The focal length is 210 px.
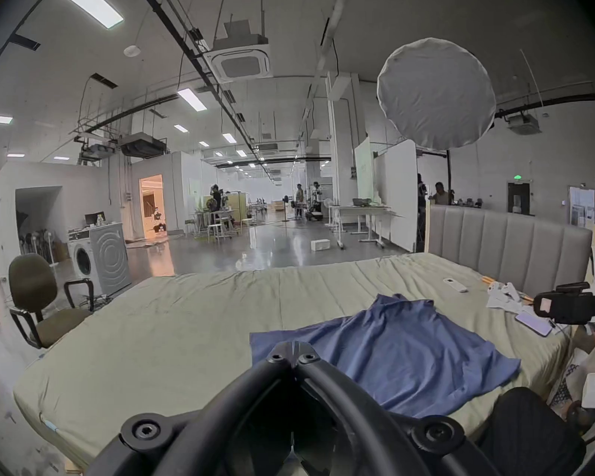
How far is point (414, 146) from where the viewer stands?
2601 mm

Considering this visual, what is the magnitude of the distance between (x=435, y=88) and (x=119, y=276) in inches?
142.79

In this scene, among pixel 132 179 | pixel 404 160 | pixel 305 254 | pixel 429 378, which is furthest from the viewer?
pixel 132 179

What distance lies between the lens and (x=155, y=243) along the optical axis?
18.183ft

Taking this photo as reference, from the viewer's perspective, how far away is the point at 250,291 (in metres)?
0.932

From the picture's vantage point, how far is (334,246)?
12.926 ft

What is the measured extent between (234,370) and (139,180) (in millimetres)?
8427

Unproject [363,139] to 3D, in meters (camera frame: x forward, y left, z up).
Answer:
(6.068, -2.082, 3.135)

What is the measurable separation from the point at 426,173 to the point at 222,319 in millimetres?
8680

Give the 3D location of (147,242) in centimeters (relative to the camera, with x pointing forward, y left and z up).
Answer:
(565.1, 475.3, -7.6)

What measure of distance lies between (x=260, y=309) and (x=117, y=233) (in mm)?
2517

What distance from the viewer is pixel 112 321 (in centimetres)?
60.7

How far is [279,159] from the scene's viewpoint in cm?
778.1

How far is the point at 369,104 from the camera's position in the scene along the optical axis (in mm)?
6274

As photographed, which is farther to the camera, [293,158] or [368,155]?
[293,158]

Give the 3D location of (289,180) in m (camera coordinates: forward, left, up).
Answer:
(7.949, 0.301, 2.218)

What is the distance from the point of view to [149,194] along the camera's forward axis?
6.440 meters

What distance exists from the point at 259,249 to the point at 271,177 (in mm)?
4237

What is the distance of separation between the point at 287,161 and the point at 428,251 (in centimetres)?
729.1

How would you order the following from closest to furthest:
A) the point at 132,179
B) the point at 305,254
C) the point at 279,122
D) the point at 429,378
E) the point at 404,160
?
the point at 429,378, the point at 404,160, the point at 305,254, the point at 132,179, the point at 279,122

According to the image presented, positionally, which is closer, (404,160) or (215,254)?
(404,160)

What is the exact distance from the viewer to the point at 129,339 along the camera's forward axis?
0.516m
